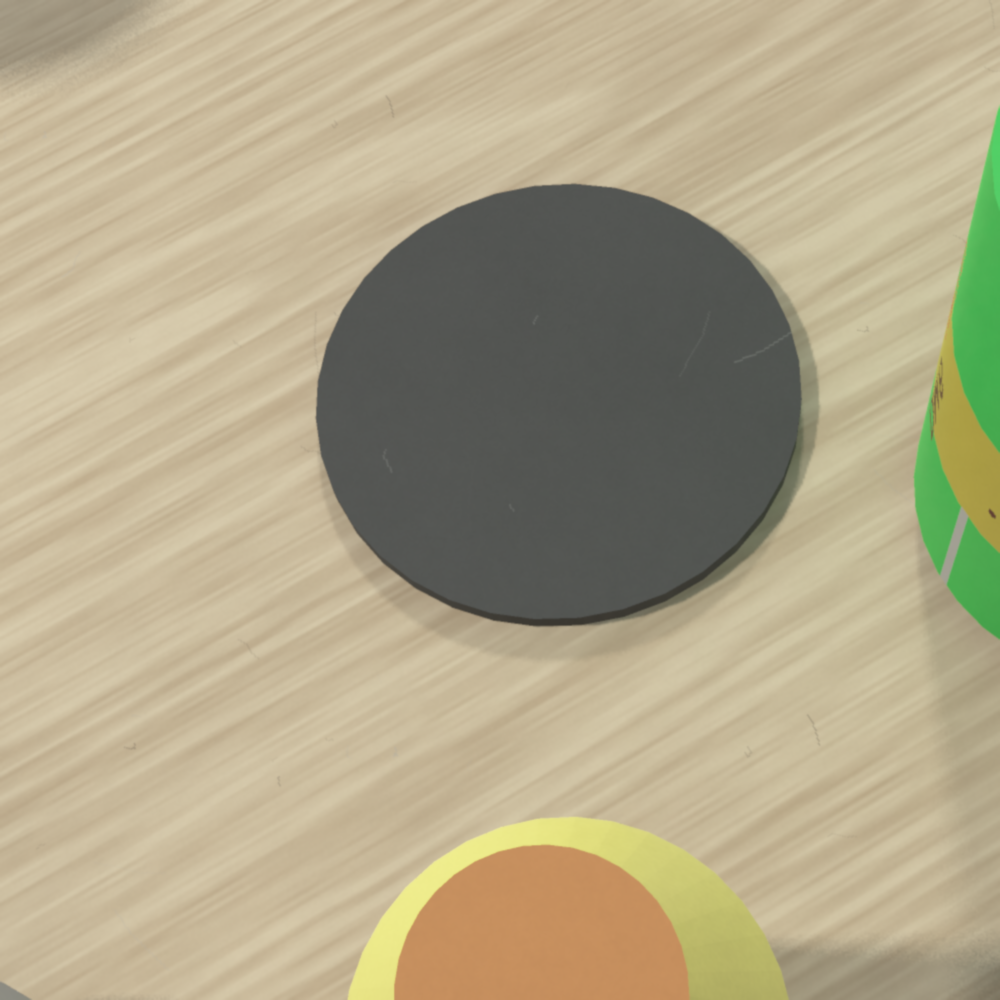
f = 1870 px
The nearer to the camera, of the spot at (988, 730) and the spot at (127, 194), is the spot at (988, 730).
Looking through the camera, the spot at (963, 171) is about 35.7 cm away.
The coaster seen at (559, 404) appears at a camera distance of 34.2 cm.
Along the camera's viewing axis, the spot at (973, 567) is 30.1 cm out.
